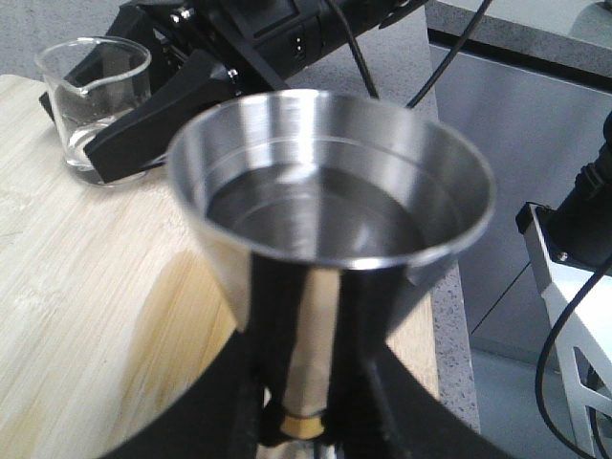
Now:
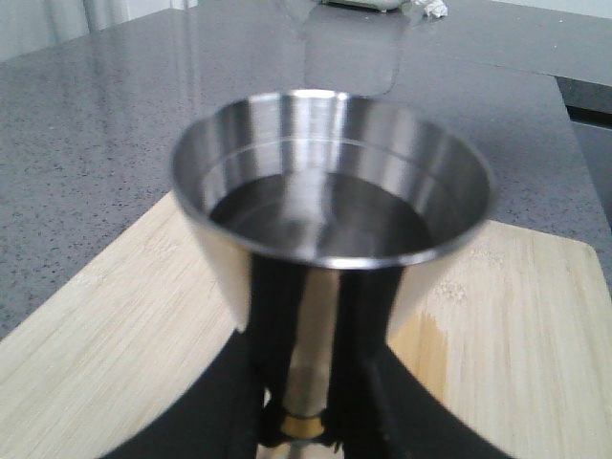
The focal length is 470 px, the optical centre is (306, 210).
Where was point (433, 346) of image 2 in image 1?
hidden
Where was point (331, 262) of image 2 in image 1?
moved
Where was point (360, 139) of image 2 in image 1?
moved
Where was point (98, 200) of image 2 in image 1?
out of view
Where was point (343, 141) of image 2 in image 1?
moved
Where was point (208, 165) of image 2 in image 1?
moved
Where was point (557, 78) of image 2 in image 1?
[424, 0]
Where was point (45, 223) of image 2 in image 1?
out of view
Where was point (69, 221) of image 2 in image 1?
out of view
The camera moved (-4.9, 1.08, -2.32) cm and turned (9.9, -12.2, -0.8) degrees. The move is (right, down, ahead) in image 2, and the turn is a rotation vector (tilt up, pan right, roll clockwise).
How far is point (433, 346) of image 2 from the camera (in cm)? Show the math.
In image 1: hidden, so can't triangulate
Estimated depth ≈ 22.7 cm
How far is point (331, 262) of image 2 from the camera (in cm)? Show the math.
In image 1: it moved, so can't triangulate
Estimated depth ≈ 5.5 cm
